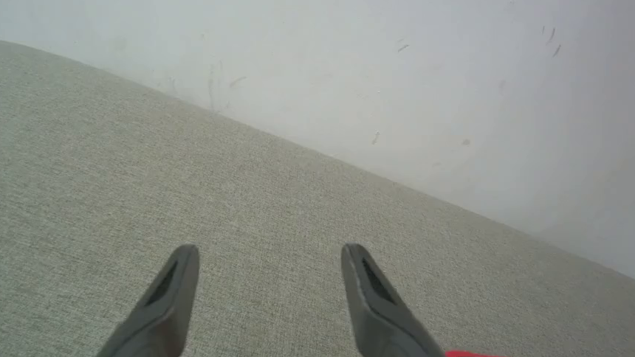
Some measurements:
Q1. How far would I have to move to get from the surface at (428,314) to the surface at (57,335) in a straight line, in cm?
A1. 23.0 centimeters

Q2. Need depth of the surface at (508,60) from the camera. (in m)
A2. 0.501 meters

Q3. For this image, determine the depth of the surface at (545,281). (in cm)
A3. 34.6 centimeters

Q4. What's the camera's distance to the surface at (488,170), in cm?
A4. 59.2 centimeters

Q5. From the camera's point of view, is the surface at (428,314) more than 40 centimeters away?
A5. no

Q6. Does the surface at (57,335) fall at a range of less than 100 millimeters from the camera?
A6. no

